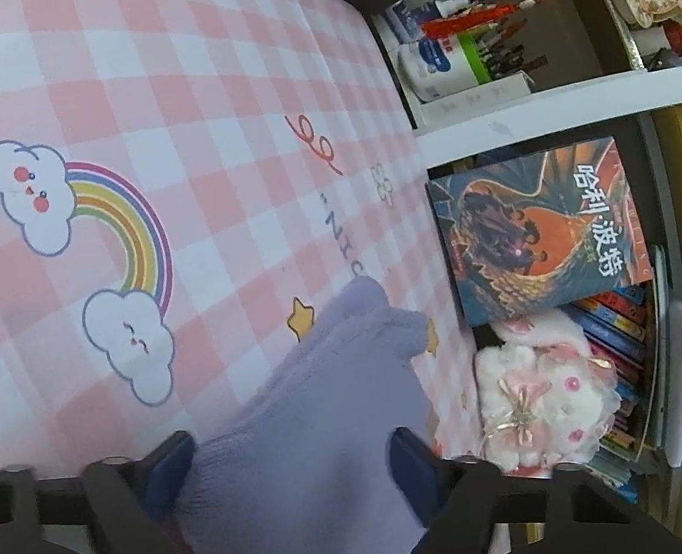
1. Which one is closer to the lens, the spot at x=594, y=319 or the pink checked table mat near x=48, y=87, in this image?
the pink checked table mat near x=48, y=87
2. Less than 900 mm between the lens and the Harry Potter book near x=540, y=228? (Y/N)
Y
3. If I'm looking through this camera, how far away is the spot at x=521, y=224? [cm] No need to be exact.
46 cm
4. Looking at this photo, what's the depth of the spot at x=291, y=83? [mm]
282 mm
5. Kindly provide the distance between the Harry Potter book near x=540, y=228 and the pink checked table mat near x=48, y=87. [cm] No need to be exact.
46 cm
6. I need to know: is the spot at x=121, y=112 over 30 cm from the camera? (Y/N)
N
